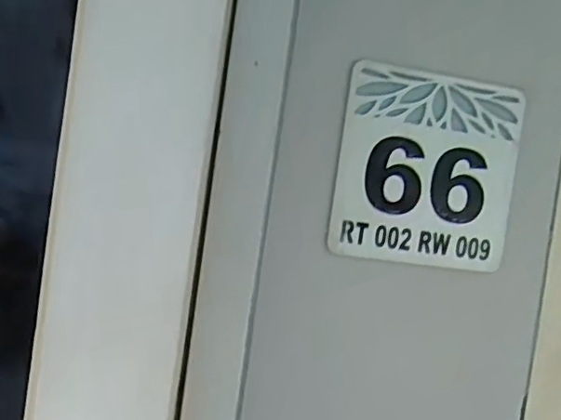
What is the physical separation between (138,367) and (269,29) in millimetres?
251

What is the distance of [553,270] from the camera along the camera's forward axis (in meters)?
0.497

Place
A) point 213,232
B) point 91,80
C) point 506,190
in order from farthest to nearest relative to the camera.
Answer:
1. point 506,190
2. point 213,232
3. point 91,80

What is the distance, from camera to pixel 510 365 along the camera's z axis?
1.639ft

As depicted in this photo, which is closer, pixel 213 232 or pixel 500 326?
pixel 213 232

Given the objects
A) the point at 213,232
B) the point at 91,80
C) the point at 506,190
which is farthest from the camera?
the point at 506,190

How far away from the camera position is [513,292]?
48.7cm

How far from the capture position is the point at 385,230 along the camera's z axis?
17.89 inches

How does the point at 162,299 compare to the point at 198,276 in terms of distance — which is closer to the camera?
the point at 162,299

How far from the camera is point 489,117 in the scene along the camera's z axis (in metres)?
0.468

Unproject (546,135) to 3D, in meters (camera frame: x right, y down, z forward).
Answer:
(0.222, -0.063, 0.488)

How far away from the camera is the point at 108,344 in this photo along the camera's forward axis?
33.7 centimetres

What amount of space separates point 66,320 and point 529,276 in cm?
36.5

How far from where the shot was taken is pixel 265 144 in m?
0.430

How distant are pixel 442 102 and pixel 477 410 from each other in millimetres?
266

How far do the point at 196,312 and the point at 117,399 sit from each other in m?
0.104

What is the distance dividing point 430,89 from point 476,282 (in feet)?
0.542

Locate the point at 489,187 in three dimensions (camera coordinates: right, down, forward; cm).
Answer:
(16.9, -1.8, 47.3)

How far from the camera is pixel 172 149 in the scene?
1.101ft

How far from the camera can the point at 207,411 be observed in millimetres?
436

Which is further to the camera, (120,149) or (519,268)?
(519,268)

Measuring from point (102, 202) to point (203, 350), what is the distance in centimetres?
15.2

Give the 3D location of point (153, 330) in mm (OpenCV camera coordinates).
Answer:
(-73, 70, 338)
